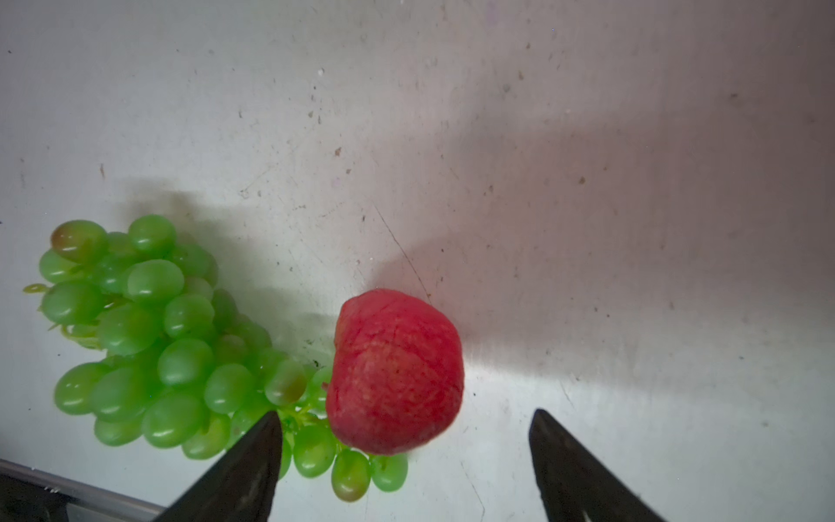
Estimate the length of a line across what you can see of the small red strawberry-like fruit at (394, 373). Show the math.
Physical span ≈ 4.4 cm
Edges: (333, 365), (464, 383)
Span in the image = √((464 − 333)² + (383 − 365)²) = 132 px
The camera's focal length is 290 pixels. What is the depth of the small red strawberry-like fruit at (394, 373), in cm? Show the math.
Depth = focal length × physical span / span in the image = 290 × 4.4 / 132 = 9.7 cm
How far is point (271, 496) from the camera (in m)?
0.09
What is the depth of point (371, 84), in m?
0.12
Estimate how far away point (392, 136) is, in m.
0.13
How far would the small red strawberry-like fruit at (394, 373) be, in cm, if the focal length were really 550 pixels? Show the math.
Depth = focal length × physical span / span in the image = 550 × 4.4 / 132 = 18.3 cm
